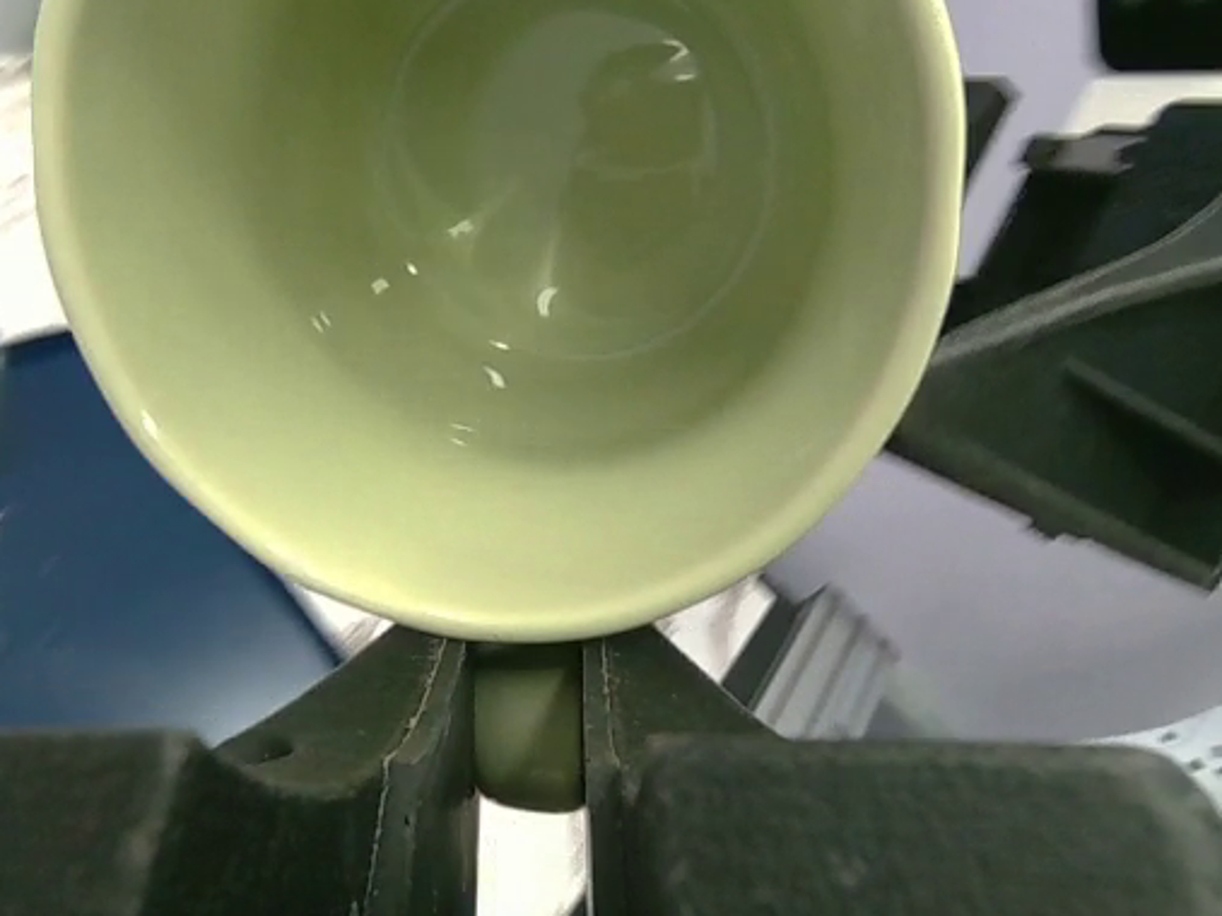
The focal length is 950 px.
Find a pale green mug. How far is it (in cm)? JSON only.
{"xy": [502, 203], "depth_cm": 16.6}
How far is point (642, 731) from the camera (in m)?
0.078
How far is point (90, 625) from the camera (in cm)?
49.9
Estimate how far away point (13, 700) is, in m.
0.460
